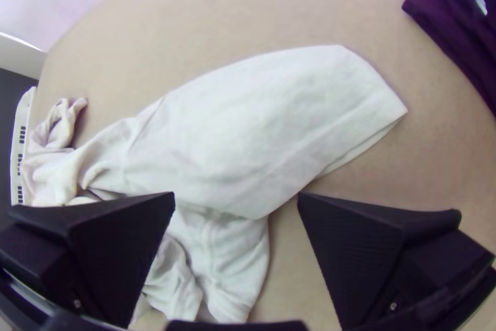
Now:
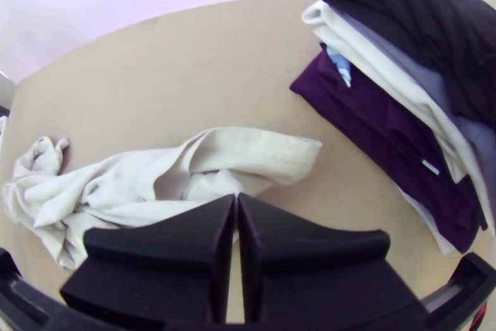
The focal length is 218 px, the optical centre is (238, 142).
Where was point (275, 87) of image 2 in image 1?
[378, 6]
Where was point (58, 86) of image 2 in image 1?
[83, 41]
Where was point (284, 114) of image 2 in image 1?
[399, 43]
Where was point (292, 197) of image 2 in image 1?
[418, 181]
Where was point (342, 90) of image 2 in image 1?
[478, 20]
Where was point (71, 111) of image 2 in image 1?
[93, 64]
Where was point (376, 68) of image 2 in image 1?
out of view
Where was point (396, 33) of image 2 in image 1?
out of view
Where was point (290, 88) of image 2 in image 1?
[404, 7]
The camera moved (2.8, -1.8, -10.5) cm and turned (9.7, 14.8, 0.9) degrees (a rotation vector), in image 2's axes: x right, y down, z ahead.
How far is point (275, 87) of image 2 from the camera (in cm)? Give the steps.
Match in image 1: (378, 6)
Lens distortion: too large to triangulate
Estimated depth ~ 27.0 cm
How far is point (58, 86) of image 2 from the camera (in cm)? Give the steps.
Match in image 1: (83, 41)
Lens distortion: too large to triangulate
Estimated depth ~ 35.7 cm
